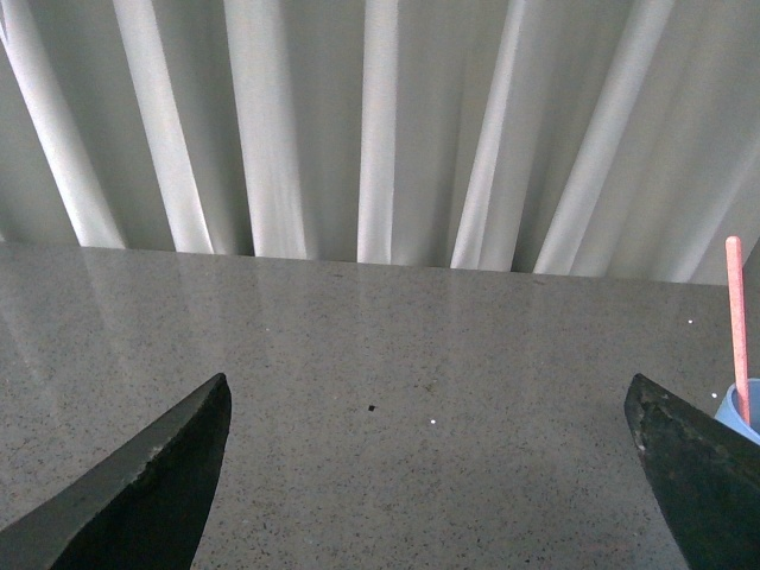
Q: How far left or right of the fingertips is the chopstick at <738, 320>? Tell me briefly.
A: 226 mm to the right, more or less.
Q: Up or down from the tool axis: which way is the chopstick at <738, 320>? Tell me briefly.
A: Move the gripper down.
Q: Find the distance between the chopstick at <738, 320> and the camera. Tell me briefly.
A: Looks like 307 mm.
